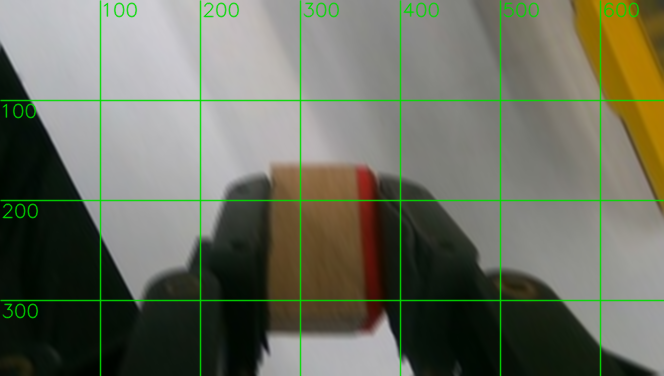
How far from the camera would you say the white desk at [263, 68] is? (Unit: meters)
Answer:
0.260 meters
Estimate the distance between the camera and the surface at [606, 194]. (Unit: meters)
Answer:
0.268 meters
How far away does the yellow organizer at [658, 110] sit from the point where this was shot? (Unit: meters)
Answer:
0.239 meters
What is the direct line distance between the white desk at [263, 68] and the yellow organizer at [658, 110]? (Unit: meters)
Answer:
0.201 meters
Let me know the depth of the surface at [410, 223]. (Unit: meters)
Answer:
0.078 meters
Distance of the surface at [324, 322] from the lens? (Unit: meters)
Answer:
0.081 meters
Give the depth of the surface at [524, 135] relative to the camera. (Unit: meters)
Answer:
0.265 meters
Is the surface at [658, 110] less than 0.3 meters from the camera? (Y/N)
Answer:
Y
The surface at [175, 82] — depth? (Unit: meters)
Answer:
0.259 meters
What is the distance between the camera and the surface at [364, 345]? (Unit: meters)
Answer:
0.273 meters
